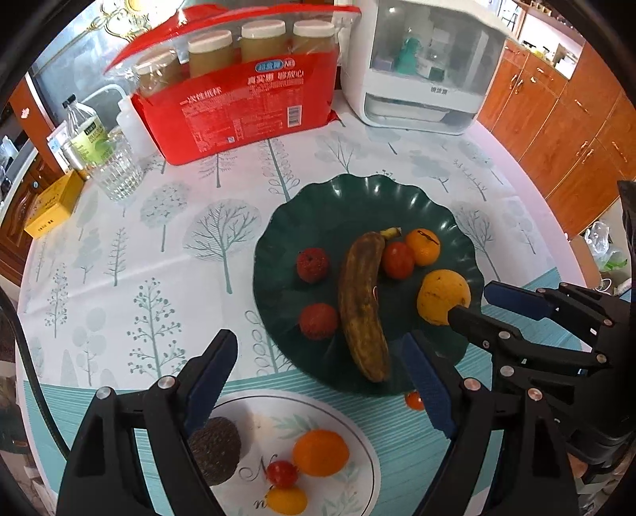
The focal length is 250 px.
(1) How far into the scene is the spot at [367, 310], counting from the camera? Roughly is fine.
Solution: 19 centimeters
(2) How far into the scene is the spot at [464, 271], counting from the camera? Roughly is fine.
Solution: 23 centimeters
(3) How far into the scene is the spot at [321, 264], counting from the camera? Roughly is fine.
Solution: 22 centimeters
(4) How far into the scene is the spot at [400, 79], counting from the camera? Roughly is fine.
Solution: 26 centimeters
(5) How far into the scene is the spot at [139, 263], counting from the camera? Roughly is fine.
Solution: 25 centimeters
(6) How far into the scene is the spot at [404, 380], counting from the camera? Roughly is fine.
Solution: 19 centimeters
